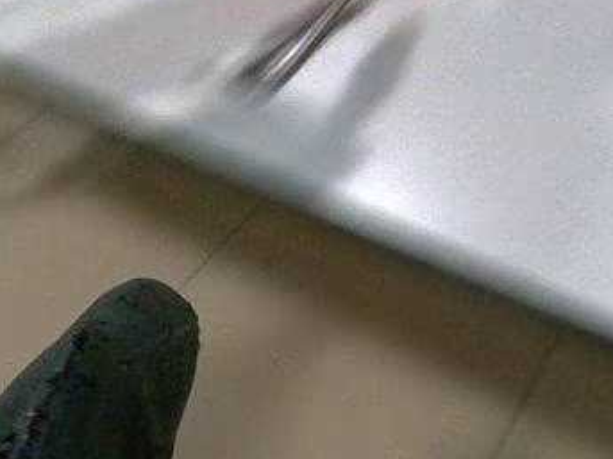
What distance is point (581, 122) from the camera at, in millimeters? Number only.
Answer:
285
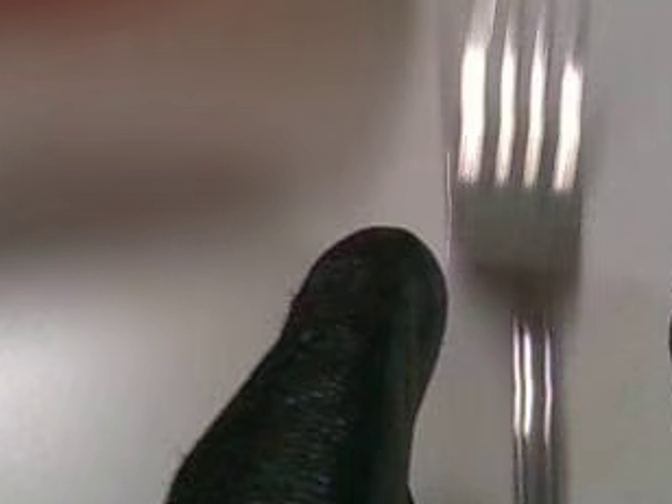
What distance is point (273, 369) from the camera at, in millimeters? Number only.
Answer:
73
